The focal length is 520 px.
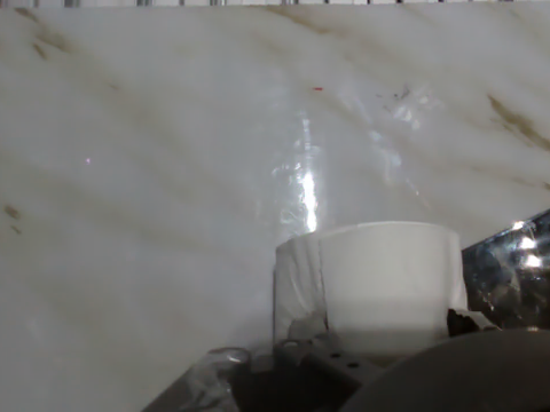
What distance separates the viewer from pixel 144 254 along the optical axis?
30.7 centimetres

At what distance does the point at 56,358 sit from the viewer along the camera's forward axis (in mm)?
299

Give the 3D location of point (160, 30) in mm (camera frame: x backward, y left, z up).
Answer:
(-325, 70, 108)

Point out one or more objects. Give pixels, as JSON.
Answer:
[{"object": "roll", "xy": [370, 284]}]

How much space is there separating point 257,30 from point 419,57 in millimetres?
103

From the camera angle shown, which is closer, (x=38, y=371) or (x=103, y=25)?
(x=38, y=371)

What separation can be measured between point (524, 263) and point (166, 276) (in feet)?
0.69

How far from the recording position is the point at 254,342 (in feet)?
0.98

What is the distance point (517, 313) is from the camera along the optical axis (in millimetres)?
297

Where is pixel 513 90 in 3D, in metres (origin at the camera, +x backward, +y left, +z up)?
(-0.318, -0.148, 0.071)

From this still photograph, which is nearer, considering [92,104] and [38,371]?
[38,371]

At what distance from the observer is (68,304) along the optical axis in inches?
11.93

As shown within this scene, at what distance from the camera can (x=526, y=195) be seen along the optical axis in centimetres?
30.9

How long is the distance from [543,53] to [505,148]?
2.62 inches

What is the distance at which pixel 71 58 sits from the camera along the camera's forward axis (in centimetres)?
32.2

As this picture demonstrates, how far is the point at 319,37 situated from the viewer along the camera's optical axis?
0.32 m

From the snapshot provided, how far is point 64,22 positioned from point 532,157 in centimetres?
29.8
